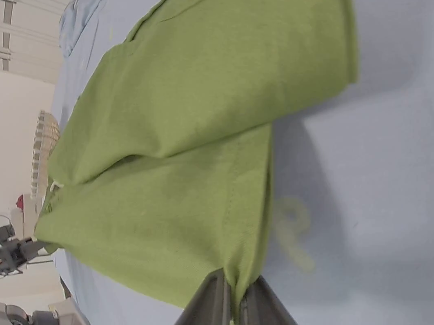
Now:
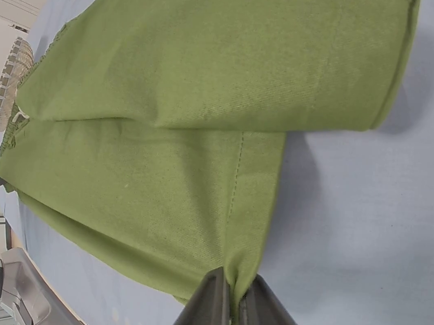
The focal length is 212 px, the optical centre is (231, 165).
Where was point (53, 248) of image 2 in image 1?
[99, 314]
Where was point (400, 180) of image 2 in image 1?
out of view
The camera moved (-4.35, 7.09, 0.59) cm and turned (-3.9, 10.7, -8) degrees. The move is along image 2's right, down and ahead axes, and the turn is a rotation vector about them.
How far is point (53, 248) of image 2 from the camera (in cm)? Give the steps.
Match in image 1: (99, 314)
Lens distortion: too large to triangulate
Depth ~ 21.4 cm
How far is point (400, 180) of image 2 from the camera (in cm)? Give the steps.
Match in image 1: out of view, so can't triangulate
Depth ~ 7.6 cm
